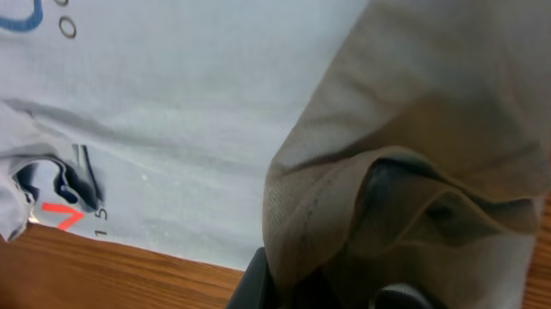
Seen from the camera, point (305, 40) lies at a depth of 16 cm.
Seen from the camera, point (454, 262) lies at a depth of 15 cm.
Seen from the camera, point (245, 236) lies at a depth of 22 cm.
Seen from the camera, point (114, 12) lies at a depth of 20 cm.
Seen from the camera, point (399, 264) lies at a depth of 15 cm.
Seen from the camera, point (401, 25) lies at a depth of 13 cm.
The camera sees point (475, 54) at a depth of 13 cm.
